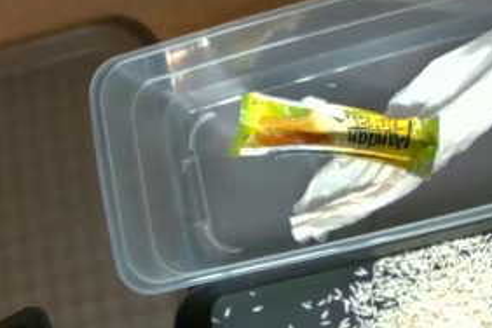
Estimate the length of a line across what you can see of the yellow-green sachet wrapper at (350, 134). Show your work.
Actual size ≈ 12.8 cm
Endpoints: (240, 123), (436, 144)
Size in pixels = sqrt((436 - 240)^2 + (144 - 123)^2) = 197 px
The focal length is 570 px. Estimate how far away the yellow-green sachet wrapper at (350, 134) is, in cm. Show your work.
Distance = focal length * actual size / size in pixels = 570 * 12.8 / 197 = 37.0 cm
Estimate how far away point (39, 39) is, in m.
0.441
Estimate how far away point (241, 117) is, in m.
0.375
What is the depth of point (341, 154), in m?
0.363
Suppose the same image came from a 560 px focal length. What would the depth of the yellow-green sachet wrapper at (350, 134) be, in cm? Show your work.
Distance = focal length * actual size / size in pixels = 560 * 12.8 / 197 = 36.4 cm
